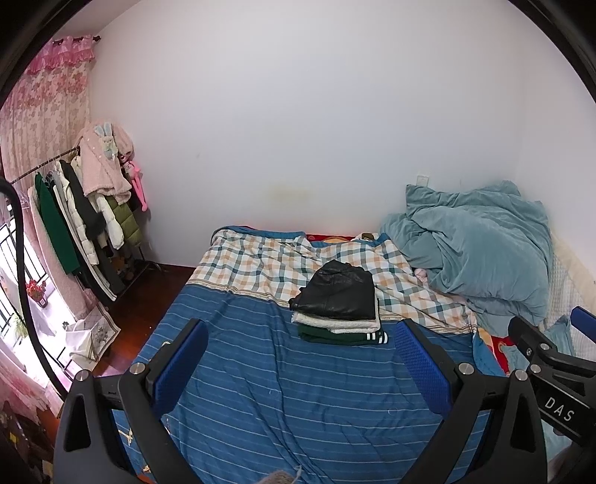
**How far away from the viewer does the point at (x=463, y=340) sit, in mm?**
about 706 millimetres

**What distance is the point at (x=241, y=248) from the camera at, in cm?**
about 126.0 centimetres

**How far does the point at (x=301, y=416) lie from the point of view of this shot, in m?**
about 0.551 metres

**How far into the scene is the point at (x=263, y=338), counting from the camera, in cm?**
about 80.7 centimetres

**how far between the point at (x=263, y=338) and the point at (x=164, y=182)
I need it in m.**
about 1.261 metres

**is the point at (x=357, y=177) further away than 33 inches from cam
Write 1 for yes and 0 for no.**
1

